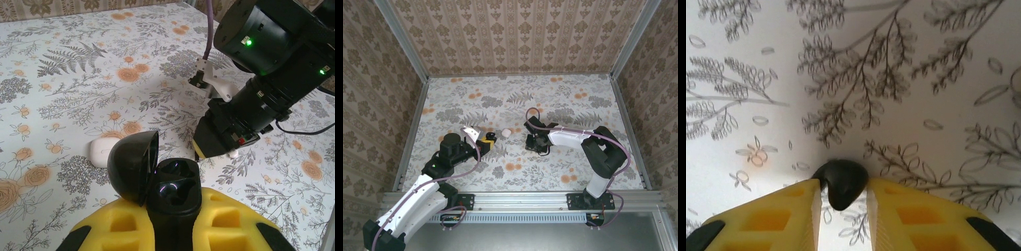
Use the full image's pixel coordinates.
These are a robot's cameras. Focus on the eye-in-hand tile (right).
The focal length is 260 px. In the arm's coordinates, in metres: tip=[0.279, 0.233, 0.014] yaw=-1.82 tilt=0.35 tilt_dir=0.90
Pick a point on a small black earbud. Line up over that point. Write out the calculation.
Small black earbud: pixel (840, 179)
Going straight down, the gripper lands at: (844, 190)
Error right in the picture ≈ -0.001 m
Error up in the picture ≈ 0.006 m
Picture right, in the arm's axes = (cos(yaw), sin(yaw)) = (cos(-1.82), sin(-1.82)) = (-0.247, -0.969)
Picture up, in the arm's axes = (-sin(yaw), cos(yaw)) = (0.969, -0.247)
Move = error right · picture right + error up · picture up = -0.001 · (-0.247, -0.969) + 0.006 · (0.969, -0.247) = (0.006, -0.001) m
New position = tip + move = (0.279, 0.233) + (0.006, -0.001) = (0.285, 0.232) m
Length of the move = √(0.006² + (-0.001)²) = 0.006 m
Lined up before the move (within 0.02 m)? 0.006 < 0.02, so yes
